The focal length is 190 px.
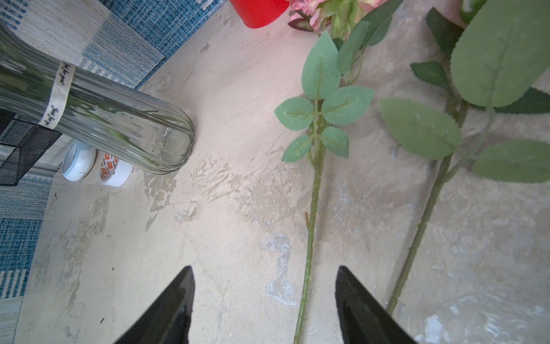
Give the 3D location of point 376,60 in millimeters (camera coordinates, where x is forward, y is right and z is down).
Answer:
(194, 106, -103)

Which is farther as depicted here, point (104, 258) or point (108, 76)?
point (108, 76)

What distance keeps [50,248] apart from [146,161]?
51.0 cm

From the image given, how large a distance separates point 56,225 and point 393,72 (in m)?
0.824

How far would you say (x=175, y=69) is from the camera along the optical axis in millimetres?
405

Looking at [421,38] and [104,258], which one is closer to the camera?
[421,38]

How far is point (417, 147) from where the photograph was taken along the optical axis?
0.144 m

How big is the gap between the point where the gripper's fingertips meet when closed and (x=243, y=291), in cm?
13.1

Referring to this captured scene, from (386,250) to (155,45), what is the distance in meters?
0.562

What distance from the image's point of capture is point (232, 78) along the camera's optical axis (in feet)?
0.993

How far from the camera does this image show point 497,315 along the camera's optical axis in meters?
0.116

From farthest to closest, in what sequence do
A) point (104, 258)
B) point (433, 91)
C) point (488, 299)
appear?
point (104, 258) > point (433, 91) > point (488, 299)

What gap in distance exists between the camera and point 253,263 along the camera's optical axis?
0.674 feet

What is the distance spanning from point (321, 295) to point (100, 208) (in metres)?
0.485

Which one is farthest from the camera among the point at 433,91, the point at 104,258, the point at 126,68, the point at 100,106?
the point at 126,68

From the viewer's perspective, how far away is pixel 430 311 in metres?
0.131

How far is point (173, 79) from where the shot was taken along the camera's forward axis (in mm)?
397

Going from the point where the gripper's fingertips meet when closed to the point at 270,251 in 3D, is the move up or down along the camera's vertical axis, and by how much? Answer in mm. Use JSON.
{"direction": "down", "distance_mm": 28}

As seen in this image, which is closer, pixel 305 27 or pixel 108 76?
pixel 305 27

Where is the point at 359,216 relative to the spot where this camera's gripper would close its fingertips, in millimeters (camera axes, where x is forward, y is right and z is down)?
(72, 75, -14)

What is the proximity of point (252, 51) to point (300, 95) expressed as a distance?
127 millimetres

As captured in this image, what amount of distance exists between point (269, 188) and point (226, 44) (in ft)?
0.860

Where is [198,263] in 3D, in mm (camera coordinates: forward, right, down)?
(243, -92, 110)

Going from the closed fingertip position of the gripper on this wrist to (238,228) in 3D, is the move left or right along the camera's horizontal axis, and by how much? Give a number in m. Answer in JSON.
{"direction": "left", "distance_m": 0.039}

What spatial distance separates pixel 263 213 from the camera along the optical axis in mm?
214

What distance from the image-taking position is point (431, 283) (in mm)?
134

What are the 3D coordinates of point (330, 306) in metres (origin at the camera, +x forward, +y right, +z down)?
(0.161, 0.049, 0.105)
